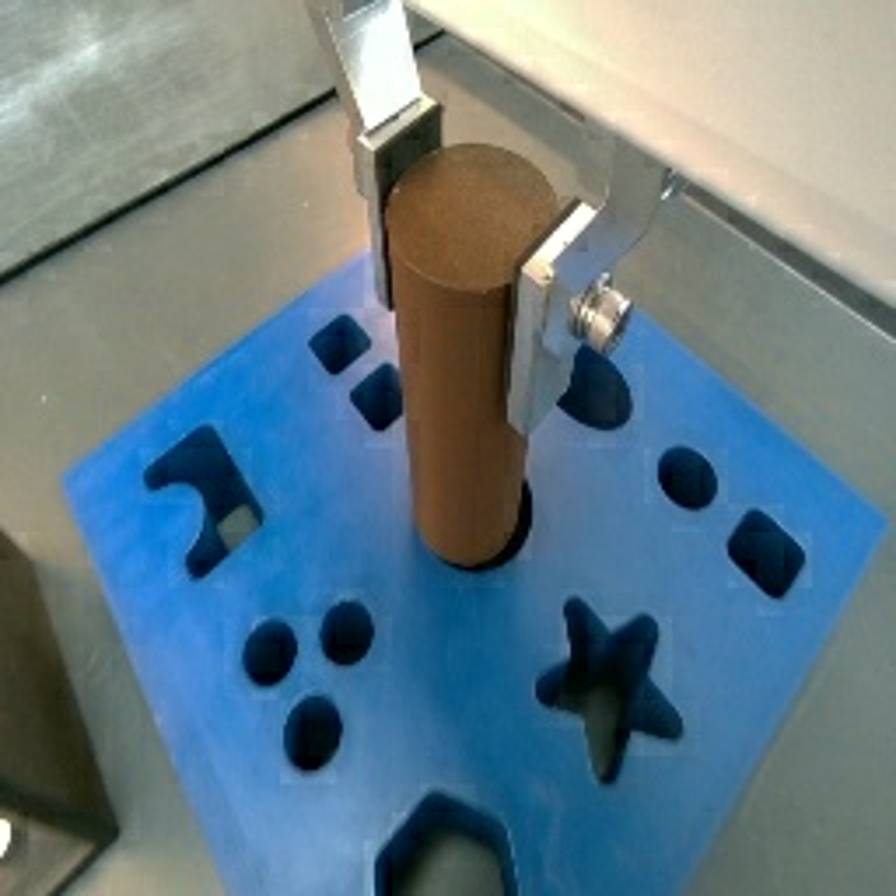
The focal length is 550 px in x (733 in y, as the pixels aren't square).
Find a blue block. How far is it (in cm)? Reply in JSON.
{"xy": [327, 694], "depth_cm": 17.6}
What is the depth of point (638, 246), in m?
0.345
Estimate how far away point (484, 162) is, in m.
0.130
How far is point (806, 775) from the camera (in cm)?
20.7
